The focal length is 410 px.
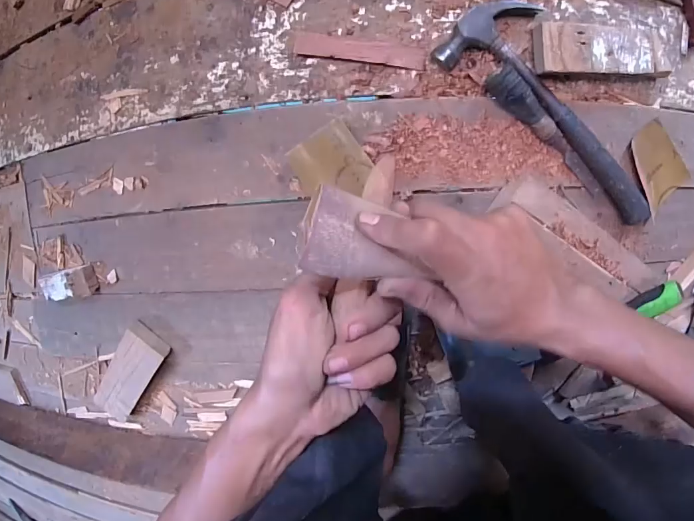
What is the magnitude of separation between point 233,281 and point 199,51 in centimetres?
27.9

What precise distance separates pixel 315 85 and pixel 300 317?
28.4 cm

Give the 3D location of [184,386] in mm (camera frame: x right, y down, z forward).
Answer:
(-254, 187, 568)

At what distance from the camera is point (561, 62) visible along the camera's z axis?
1.115ft

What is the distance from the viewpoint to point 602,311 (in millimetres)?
247

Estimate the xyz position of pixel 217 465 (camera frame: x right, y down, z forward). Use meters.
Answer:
(-0.100, 0.144, 0.258)

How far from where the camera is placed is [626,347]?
0.23 m

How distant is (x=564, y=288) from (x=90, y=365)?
68.3 centimetres

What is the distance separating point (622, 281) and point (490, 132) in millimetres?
238

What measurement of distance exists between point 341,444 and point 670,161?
491 millimetres

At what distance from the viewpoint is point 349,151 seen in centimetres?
42.5

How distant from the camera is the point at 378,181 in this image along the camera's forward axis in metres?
0.28

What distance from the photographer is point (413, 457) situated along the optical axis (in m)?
0.54

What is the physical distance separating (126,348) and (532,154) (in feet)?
1.91

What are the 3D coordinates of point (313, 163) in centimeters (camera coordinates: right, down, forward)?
(-3.9, -10.5, 44.1)

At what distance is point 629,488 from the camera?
136mm

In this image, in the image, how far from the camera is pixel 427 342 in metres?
0.50

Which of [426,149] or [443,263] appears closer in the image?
[443,263]

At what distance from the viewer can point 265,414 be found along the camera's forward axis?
0.809 feet
